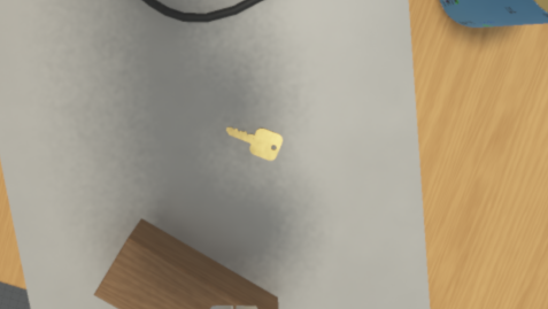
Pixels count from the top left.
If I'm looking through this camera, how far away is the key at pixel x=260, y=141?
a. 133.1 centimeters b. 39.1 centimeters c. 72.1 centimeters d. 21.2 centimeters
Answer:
b.
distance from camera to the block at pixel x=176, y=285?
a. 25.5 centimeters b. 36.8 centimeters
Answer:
b.
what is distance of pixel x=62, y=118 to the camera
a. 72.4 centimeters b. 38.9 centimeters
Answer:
b.
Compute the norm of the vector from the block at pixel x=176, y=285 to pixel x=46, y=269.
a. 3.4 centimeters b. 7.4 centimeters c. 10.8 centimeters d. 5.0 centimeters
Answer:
c.
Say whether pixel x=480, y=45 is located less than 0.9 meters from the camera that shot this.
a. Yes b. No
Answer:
a.
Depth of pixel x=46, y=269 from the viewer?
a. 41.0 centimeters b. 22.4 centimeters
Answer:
a.
